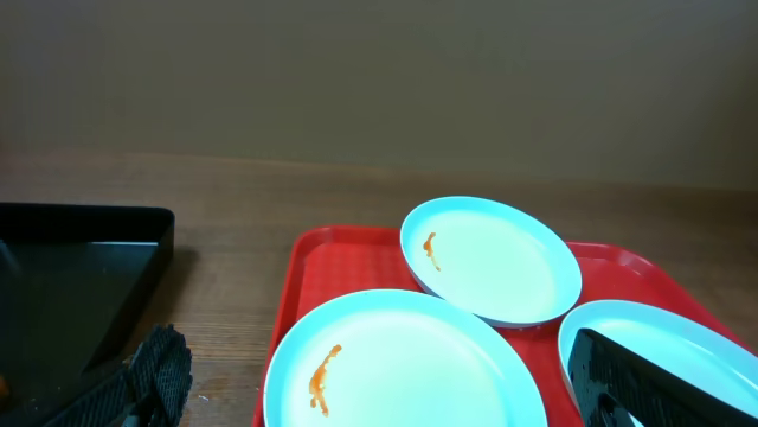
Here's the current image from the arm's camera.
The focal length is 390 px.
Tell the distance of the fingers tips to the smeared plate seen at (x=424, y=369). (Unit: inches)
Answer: My estimate: 8.5 inches.
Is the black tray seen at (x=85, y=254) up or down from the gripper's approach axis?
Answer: Go down.
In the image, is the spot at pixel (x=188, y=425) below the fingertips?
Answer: Yes.
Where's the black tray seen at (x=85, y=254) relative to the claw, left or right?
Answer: The answer is left.
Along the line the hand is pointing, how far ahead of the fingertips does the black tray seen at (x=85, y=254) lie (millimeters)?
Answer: Still 235 millimeters.
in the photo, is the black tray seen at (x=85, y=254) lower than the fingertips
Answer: No.
